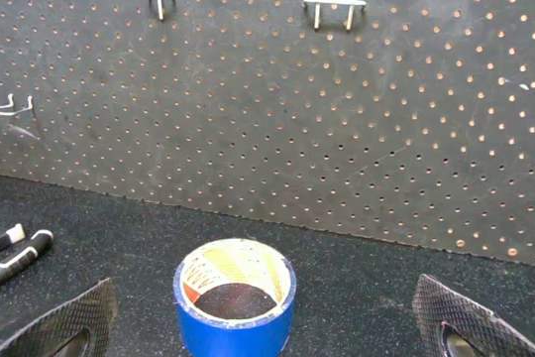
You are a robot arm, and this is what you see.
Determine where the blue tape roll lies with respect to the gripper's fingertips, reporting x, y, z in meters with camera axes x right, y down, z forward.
[-0.034, 0.072, 0.115]

